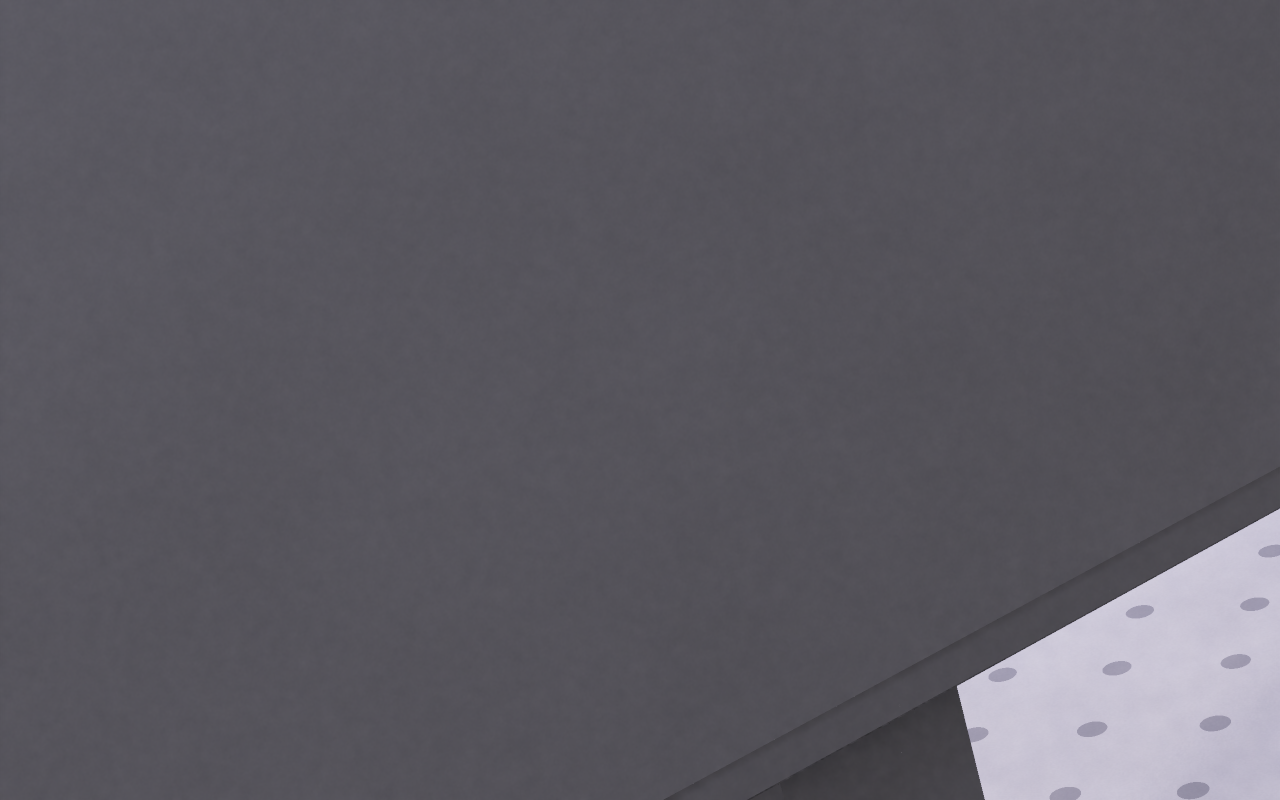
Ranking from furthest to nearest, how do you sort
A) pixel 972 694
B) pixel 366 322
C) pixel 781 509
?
1. pixel 972 694
2. pixel 781 509
3. pixel 366 322

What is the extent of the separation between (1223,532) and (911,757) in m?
0.104

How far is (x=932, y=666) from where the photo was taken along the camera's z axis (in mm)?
641

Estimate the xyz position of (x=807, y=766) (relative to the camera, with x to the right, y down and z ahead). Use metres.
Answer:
(0.040, 0.087, 0.627)

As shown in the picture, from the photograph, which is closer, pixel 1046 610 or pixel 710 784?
pixel 710 784

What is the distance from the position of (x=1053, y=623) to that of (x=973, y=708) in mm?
274

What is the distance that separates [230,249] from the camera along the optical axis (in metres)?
0.531

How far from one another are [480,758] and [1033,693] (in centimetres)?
38.7

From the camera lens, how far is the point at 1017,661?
951 millimetres

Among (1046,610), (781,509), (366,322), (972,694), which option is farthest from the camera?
(972,694)

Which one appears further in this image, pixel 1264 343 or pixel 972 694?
pixel 972 694

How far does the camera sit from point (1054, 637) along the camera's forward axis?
96.1 centimetres

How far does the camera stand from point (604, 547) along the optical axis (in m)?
0.588

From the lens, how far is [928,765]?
65.8 cm

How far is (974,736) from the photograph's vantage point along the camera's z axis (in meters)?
0.908

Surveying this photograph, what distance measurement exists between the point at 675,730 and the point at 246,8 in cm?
19.5

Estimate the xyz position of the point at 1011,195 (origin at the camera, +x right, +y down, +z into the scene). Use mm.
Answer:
(89, -49, 629)

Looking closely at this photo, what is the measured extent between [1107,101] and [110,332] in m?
0.255

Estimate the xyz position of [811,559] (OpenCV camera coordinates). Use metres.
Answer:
(0.040, 0.037, 0.617)

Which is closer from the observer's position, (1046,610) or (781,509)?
(781,509)

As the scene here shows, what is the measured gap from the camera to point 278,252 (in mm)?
536

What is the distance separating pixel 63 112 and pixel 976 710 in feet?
1.649

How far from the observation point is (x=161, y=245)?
524 millimetres
